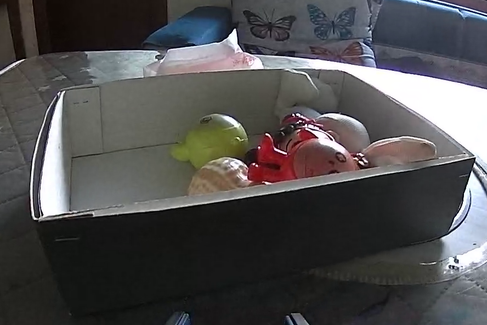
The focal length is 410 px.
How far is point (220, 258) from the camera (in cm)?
22.4
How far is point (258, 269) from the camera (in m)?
0.241
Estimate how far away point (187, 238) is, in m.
0.206
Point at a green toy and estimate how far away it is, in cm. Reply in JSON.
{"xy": [219, 135], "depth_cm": 30.2}
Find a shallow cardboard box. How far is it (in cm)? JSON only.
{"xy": [124, 234], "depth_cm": 19.2}
